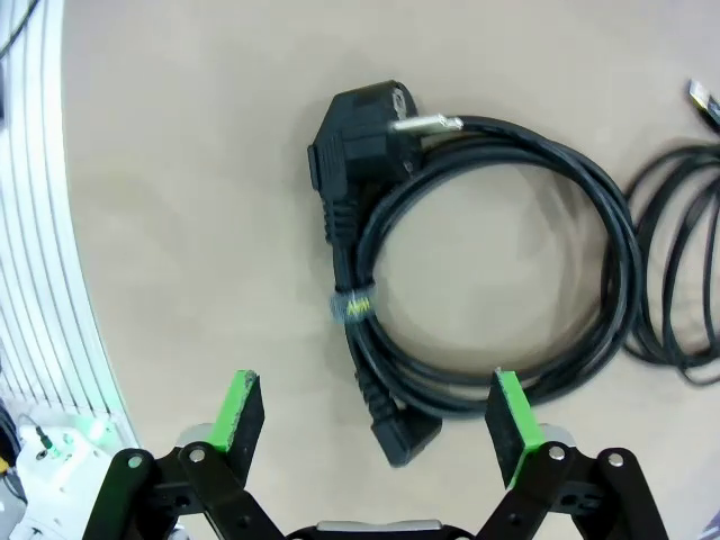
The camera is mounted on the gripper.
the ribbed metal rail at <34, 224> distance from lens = 33.4 centimeters.
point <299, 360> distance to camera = 20.8 centimeters.
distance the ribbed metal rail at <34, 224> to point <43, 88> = 14.6 centimeters.
